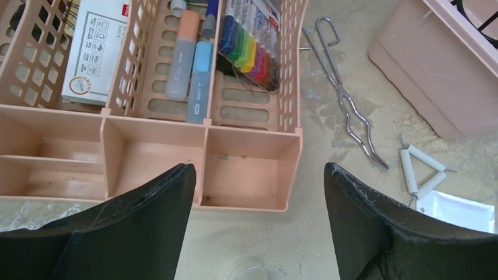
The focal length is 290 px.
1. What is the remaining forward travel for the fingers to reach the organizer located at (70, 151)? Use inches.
3.4 inches
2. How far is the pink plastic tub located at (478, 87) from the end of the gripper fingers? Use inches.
10.7 inches
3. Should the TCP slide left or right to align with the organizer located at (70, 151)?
Left
